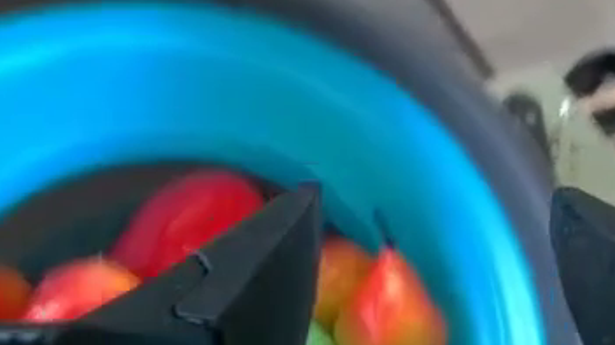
the spot at pixel column 528, row 111 further than 600 mm from cam
Answer:
no
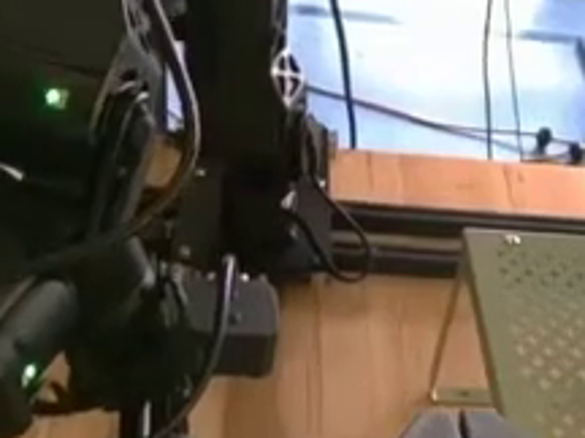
the spot at pixel column 52, row 317 further than 280 mm from cam
Answer:
yes
